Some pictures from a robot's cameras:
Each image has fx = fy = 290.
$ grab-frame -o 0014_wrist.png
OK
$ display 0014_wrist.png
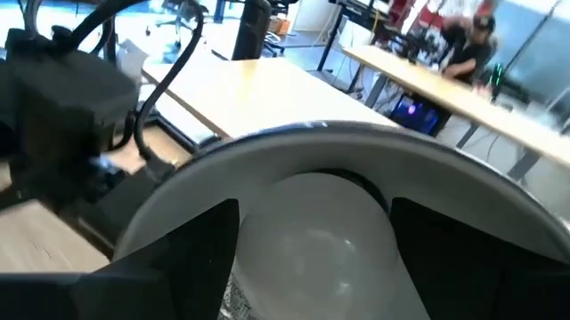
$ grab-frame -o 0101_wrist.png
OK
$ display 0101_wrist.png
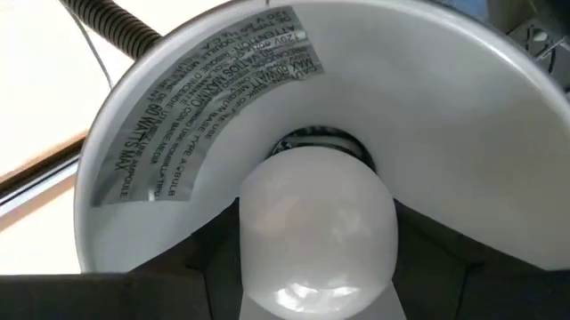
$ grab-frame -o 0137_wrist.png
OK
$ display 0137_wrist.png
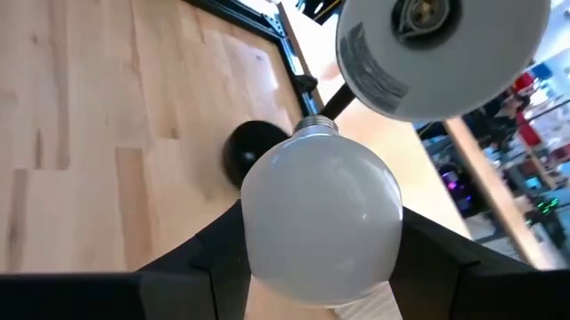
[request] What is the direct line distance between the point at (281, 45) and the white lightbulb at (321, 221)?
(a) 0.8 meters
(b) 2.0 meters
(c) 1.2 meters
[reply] a
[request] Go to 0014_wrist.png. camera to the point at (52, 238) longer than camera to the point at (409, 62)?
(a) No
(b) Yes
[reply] a
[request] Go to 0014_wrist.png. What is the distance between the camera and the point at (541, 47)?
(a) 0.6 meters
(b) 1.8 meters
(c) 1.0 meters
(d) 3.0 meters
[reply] d
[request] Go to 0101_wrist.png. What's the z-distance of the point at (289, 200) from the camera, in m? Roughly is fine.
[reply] 0.1 meters.
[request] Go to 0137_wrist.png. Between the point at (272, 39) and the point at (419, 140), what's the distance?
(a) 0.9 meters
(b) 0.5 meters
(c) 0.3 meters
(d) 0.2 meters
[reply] a
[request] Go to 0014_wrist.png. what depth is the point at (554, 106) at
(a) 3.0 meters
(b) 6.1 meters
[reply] a
